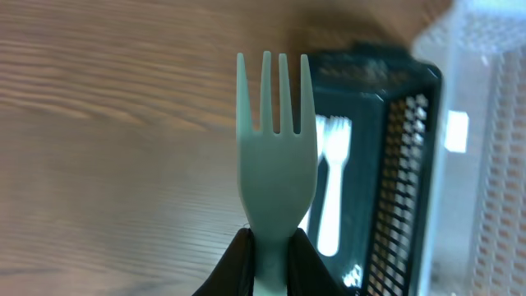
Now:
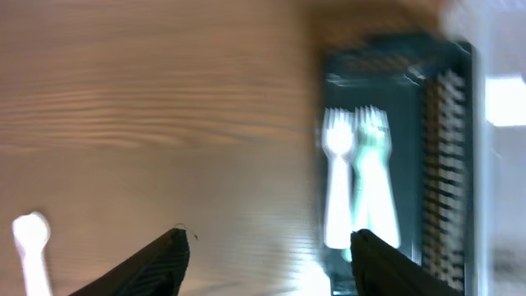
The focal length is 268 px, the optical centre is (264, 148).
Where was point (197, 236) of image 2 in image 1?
[139, 226]
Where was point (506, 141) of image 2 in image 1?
[450, 165]
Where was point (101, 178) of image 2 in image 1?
[28, 148]
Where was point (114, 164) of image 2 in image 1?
[49, 134]
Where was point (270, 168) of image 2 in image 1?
[232, 162]
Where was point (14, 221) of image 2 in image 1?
out of view
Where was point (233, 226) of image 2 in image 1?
[182, 219]
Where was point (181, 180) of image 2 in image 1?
[129, 162]
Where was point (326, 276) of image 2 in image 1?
hidden
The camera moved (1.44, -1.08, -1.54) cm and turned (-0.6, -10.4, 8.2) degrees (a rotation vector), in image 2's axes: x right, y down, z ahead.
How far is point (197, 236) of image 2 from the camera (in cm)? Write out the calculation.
Match in image 1: (139, 226)
Lens distortion: small
Without the rotation = (139, 226) rotated by (0.6, 10.4, -8.2) degrees = (205, 231)
Parallax in x = 205 - 197 = 8 px, too small to triangulate
Depth by eye: about 35.1 cm
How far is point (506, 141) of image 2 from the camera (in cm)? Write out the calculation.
Match in image 1: (450, 165)
Lens distortion: small
Without the rotation = (450, 165) rotated by (0.6, 10.4, -8.2) degrees = (534, 130)
Parallax in x = 534 - 506 = 28 px
Pixels from centre = 534 - 264 = 270 px
Depth = (focal length * move right - pixels from centre * move ahead) / parallax = (268 * 1.44 - 270 * (-1.54)) / 28 = (385.92 - (-415.8)) / 28 = 801.72 / 28 = 28.6 cm
